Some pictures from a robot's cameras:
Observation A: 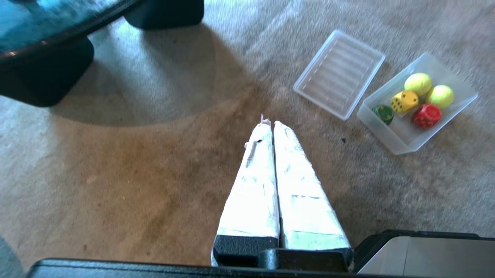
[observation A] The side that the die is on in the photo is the right.
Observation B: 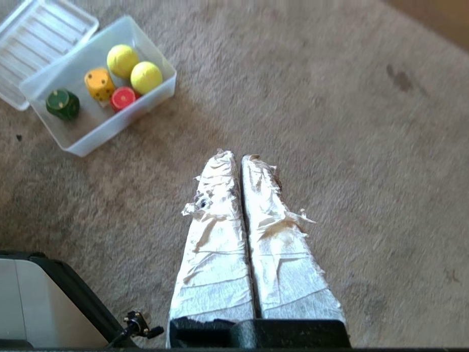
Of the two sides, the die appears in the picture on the left.
